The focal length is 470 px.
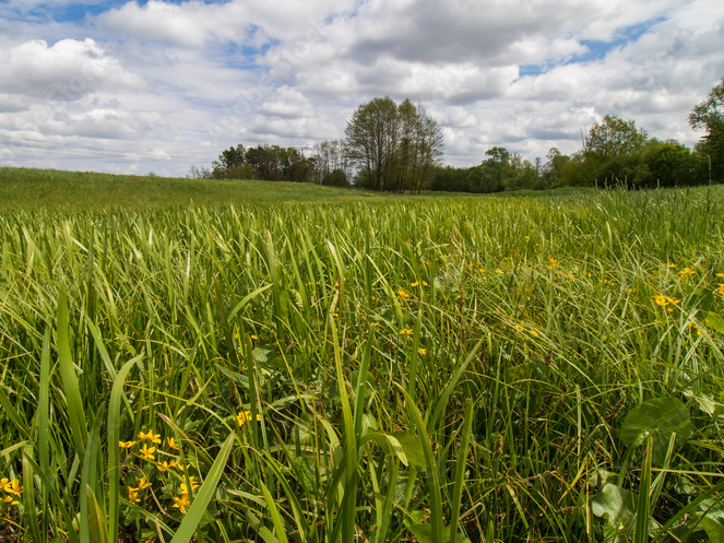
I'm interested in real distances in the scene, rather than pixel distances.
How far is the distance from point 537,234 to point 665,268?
129 cm

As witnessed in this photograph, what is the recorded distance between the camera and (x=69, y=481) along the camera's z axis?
75 cm

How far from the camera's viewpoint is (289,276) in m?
1.83

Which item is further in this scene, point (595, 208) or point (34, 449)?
point (595, 208)

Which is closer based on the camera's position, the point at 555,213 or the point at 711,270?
the point at 711,270

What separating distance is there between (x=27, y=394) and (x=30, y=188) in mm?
19968

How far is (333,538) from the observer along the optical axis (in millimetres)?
699

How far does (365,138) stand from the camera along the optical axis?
47.1 m

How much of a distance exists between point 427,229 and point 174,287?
1.97 m

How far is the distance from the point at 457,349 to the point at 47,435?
0.98 meters

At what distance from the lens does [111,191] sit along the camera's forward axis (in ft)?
61.1

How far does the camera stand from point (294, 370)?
4.24 ft

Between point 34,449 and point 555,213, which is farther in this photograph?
point 555,213

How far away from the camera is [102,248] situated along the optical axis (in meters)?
2.04

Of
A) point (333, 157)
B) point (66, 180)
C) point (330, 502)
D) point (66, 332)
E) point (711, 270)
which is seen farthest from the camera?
point (333, 157)

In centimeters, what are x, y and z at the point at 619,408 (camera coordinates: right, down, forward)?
(56, 30, 105)

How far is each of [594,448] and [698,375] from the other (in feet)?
0.90

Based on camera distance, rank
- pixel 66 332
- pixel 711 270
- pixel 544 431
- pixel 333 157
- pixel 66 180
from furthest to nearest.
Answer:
pixel 333 157, pixel 66 180, pixel 711 270, pixel 544 431, pixel 66 332

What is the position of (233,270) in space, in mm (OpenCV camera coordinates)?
(-533, -1, 1875)

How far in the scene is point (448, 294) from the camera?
5.71 feet

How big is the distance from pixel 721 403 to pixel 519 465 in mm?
403

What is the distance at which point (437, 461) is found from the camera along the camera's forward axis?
0.97 metres

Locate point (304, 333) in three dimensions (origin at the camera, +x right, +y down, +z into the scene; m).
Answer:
(-0.18, 0.19, 1.41)
